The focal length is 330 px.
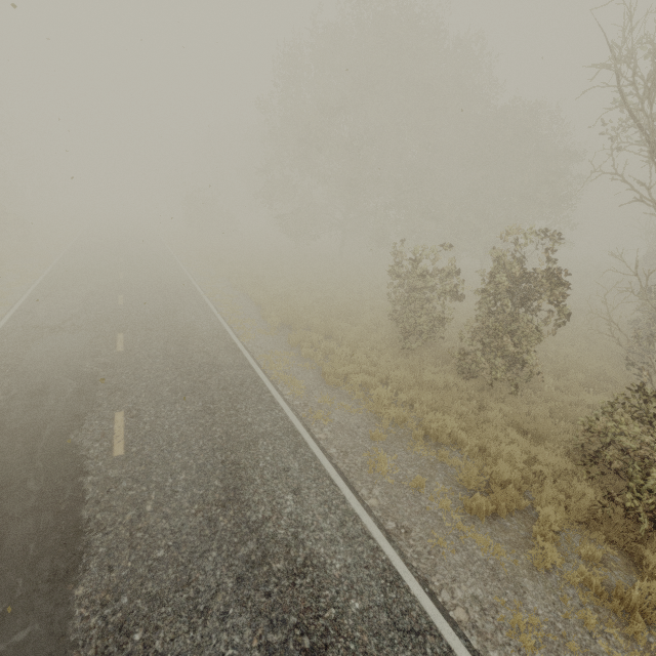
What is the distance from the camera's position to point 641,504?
5.62 metres

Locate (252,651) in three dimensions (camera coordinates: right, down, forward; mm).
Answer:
(-868, 3724, 3777)

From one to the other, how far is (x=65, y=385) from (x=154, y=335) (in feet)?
11.5

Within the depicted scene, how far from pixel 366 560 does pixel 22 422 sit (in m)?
7.50

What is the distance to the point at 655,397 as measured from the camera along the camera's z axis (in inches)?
244

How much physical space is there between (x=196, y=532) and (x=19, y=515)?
8.97 ft

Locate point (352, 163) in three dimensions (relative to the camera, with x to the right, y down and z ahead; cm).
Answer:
(173, -1180, 2353)

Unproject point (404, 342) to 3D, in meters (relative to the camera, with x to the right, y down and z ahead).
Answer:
(2.85, 0.55, 12.23)

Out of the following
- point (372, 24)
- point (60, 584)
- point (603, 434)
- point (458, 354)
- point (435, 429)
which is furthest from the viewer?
point (372, 24)

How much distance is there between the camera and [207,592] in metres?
4.29

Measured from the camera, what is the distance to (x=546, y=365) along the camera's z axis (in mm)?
12695

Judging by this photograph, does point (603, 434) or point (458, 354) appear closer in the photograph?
point (603, 434)

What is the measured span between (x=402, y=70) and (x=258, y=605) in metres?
29.6

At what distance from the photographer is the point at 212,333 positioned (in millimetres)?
12359

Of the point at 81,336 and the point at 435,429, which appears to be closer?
the point at 435,429

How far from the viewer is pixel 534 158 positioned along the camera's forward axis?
76.4ft

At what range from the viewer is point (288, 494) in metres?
5.89

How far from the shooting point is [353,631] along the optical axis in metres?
4.07

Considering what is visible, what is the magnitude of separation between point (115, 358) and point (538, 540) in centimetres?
1105

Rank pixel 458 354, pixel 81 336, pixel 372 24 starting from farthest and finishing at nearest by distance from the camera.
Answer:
pixel 372 24, pixel 81 336, pixel 458 354

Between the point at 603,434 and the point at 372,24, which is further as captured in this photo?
the point at 372,24
